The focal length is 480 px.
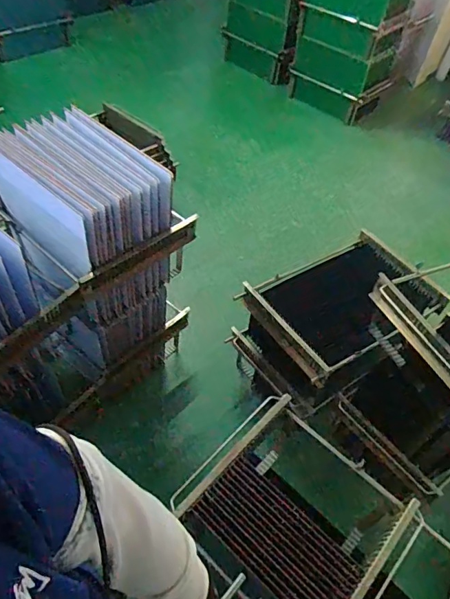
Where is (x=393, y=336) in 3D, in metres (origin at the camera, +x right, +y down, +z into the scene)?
(0.525, 0.116, 1.501)

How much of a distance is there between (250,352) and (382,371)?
0.473 m

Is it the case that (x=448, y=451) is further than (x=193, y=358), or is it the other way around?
(x=193, y=358)

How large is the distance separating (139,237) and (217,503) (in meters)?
0.724

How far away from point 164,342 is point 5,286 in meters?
0.743

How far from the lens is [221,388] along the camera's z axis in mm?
1819

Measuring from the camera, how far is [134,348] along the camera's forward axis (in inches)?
64.89

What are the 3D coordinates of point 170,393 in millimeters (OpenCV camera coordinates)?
(-214, 367, 1843)

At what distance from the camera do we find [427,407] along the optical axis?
1.492m

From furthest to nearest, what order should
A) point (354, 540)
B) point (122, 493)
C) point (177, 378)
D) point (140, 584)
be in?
1. point (177, 378)
2. point (354, 540)
3. point (140, 584)
4. point (122, 493)

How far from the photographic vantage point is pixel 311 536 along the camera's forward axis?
0.993 meters

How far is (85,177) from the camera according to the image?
1.363 meters

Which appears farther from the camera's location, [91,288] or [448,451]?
[448,451]

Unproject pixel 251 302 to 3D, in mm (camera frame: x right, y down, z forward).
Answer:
(88, 11, 1592)

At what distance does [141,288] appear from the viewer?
1.473 meters

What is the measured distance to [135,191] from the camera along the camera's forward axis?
48.56 inches

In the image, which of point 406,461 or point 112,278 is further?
point 406,461

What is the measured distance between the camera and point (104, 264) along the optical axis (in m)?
1.293

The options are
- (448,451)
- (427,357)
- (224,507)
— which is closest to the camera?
(224,507)

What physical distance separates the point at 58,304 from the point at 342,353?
2.898 feet

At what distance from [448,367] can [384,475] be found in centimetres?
54.2

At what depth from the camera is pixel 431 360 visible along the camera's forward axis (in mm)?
1265

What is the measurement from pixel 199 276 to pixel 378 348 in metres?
1.087
